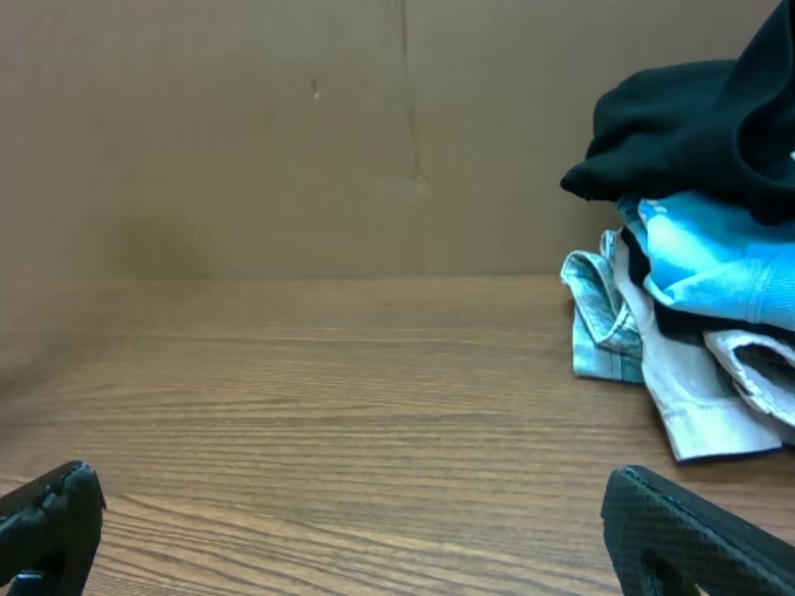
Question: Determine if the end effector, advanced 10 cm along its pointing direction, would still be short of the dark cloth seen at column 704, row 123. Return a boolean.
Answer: True

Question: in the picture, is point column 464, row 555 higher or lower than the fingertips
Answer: Lower

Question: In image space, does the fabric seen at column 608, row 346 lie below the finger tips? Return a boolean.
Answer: False

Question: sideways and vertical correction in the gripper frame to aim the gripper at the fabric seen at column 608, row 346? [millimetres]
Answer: right: 187 and down: 126

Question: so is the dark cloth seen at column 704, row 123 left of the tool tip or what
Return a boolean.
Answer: False

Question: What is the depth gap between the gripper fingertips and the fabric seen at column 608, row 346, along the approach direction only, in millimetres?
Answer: 271

